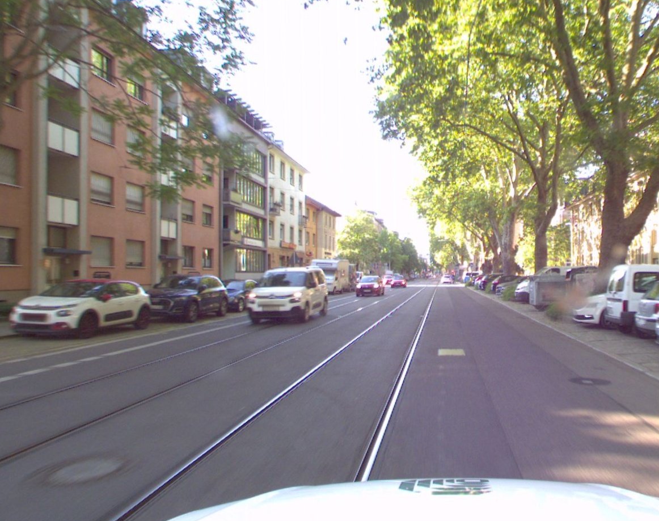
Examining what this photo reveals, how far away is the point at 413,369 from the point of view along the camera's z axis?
28.2 feet

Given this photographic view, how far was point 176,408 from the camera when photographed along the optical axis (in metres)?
6.67

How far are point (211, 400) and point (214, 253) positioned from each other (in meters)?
34.1

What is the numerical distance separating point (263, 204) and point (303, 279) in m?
32.5

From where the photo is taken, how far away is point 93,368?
10.1 m

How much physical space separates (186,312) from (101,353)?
24.2 feet

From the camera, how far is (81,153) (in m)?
26.3

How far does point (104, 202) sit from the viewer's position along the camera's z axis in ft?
95.4

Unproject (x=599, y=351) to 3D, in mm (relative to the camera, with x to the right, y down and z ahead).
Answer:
(5622, 1851, 10496)

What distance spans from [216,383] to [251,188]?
44.7 meters

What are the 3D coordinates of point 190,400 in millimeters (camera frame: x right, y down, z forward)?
(-1584, 1683, 7132)

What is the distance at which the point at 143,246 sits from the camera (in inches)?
1249

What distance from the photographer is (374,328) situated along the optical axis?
50.9 ft

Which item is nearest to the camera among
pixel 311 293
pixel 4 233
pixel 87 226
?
pixel 311 293

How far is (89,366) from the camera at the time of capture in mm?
10367

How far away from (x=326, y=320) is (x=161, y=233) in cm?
1734

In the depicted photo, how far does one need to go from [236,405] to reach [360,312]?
1505 centimetres

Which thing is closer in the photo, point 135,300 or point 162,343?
point 162,343

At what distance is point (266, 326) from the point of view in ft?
55.8

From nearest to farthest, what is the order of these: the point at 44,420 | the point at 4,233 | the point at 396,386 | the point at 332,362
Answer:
the point at 44,420, the point at 396,386, the point at 332,362, the point at 4,233

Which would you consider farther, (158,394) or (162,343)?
(162,343)

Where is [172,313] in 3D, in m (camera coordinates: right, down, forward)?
(-4.84, 1.74, 19.41)
